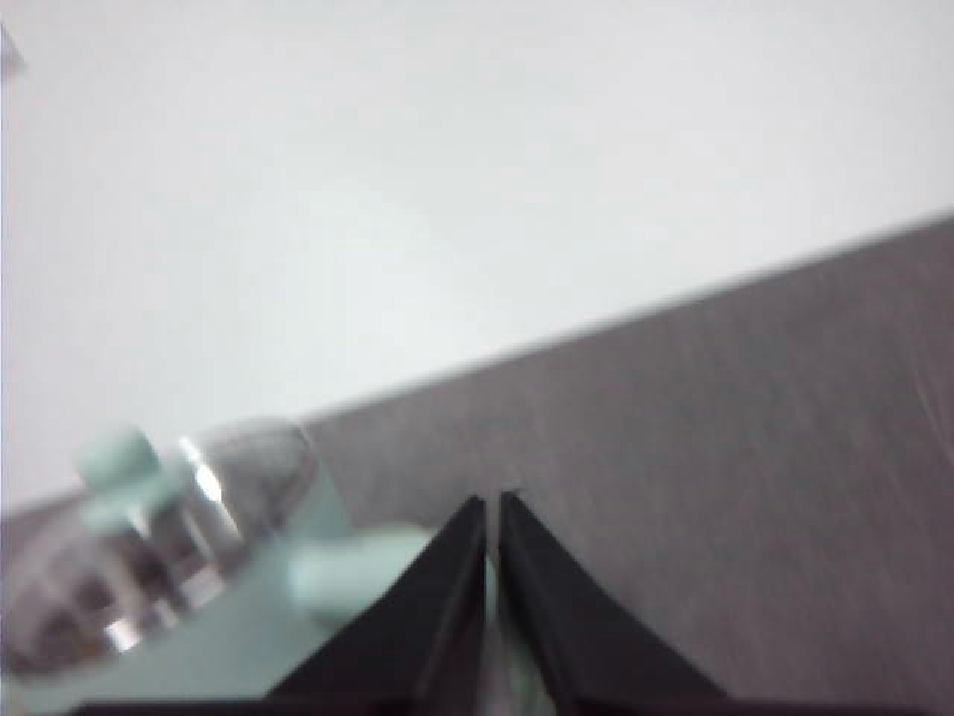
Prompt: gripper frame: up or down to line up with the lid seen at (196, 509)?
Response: down

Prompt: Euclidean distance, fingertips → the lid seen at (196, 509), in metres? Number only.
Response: 0.252

